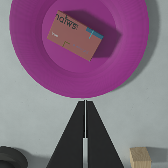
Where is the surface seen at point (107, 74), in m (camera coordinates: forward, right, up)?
(0.229, 0.037, 0.015)

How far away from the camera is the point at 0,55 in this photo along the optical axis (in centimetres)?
23.8

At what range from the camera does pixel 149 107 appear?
0.259m

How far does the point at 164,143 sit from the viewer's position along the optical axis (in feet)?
0.945

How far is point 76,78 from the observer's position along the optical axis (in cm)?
23.7

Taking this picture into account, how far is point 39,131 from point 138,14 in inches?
10.56

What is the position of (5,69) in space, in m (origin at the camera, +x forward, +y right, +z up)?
(0.247, -0.132, 0.024)

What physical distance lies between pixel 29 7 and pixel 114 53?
0.134m

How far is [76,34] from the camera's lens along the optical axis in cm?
19.2

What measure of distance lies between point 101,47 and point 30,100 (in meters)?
0.158

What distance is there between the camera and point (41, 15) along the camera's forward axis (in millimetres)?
206

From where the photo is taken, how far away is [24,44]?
21.7cm

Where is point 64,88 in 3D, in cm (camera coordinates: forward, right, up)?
(24.0, -3.1, -0.8)

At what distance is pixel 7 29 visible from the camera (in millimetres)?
222

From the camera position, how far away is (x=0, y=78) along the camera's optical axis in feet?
0.835

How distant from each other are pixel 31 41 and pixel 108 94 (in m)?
0.150
